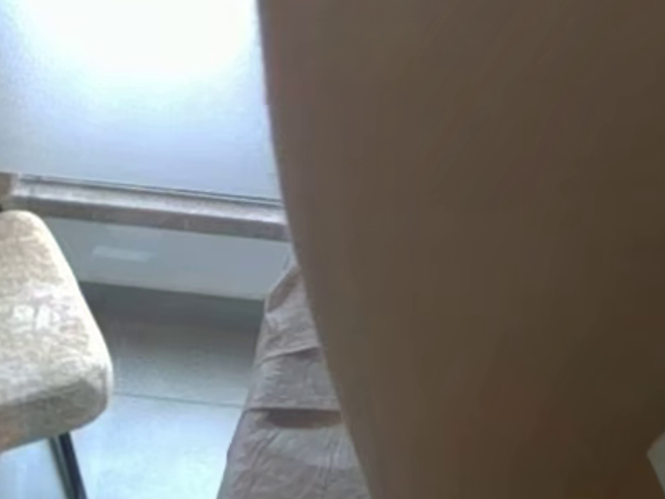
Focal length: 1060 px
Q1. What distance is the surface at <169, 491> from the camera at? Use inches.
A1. Estimated at 72.6in.

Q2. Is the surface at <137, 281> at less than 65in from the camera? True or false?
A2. False.

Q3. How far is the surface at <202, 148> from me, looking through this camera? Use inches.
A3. Roughly 14.1in.

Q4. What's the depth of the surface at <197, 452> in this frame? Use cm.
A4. Estimated at 192.5cm.

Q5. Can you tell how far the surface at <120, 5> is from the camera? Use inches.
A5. Looks like 14.1in.

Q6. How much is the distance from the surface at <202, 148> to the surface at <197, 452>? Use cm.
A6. Roughly 162.7cm.

